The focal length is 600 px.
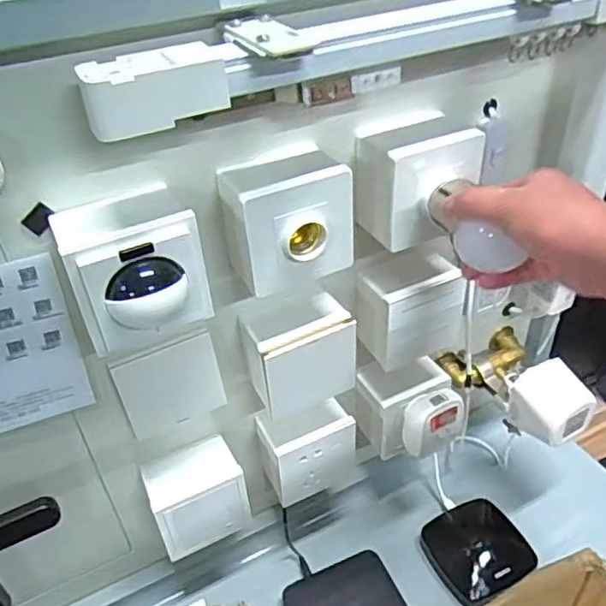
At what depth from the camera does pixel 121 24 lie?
0.36 metres

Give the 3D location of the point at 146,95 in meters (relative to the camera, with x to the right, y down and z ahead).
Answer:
(-0.087, -0.115, 0.333)

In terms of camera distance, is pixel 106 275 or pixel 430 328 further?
pixel 430 328

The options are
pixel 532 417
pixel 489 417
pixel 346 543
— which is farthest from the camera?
pixel 489 417

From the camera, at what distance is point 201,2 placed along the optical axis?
0.37 m

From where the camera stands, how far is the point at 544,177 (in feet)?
1.34

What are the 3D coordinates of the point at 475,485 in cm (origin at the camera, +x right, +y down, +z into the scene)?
(22.4, 23.8, 78.3)

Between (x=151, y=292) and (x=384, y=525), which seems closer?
(x=151, y=292)

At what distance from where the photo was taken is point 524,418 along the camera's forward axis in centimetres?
64.5

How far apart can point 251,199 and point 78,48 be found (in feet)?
0.46

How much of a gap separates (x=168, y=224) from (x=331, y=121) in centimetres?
16.8

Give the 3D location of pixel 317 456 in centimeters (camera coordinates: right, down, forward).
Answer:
(1.4, 15.3, 59.8)

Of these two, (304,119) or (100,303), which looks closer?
(100,303)

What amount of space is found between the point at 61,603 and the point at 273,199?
0.51 meters

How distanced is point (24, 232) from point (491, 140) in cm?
39.7

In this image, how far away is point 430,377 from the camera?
652mm

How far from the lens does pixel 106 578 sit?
2.142 ft

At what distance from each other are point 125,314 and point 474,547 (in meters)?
0.51

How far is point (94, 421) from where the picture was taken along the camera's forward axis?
0.53 m

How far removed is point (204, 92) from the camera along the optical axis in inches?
13.67

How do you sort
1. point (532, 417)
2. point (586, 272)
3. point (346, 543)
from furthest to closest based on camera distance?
point (346, 543)
point (532, 417)
point (586, 272)

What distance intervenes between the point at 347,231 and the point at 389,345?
0.15 meters

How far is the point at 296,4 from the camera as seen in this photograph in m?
0.39
